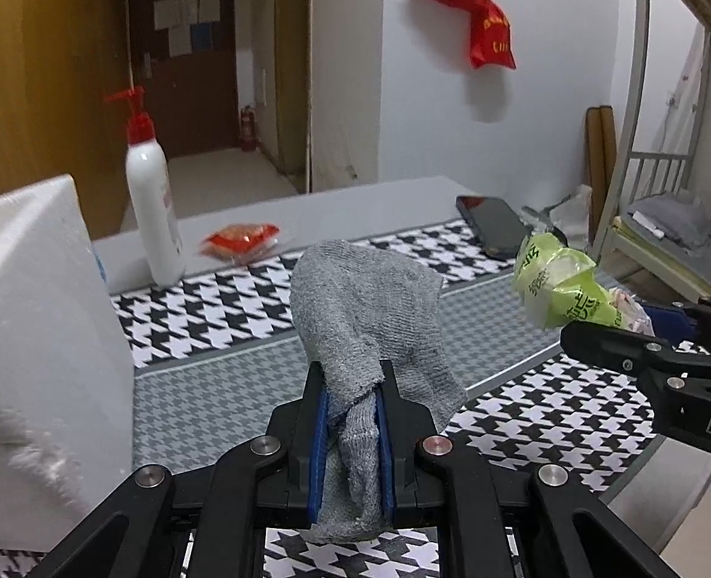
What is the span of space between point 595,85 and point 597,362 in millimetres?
2305

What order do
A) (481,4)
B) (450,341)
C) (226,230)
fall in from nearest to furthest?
1. (450,341)
2. (226,230)
3. (481,4)

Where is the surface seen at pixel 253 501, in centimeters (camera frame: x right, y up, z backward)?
(-2.0, -4.2, -6.4)

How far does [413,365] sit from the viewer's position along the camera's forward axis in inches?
5.26

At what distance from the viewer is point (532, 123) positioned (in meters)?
1.594

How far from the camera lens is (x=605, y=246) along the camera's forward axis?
122.5cm

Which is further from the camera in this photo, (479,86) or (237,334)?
(479,86)

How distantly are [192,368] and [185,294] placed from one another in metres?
0.105

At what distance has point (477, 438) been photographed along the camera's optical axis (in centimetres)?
23.2

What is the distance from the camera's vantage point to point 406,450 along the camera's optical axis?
81 millimetres

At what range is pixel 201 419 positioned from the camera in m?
0.239

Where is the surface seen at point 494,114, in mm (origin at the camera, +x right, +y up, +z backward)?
(625, 769, -1483)

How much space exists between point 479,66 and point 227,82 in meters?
2.860

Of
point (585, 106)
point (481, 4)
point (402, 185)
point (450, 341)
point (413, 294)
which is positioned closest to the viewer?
point (413, 294)

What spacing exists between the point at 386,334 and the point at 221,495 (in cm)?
8.3

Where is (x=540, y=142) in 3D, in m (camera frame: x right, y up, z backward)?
(0.962, 0.745, -1.686)

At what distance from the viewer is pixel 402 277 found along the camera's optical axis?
147 mm

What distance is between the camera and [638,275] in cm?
155.5

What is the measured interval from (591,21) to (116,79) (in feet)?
10.707

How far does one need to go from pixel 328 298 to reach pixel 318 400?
40 millimetres

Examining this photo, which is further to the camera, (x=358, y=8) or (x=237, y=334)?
(x=358, y=8)

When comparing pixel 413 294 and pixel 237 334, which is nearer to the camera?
pixel 413 294

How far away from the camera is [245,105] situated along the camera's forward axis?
3.393 metres
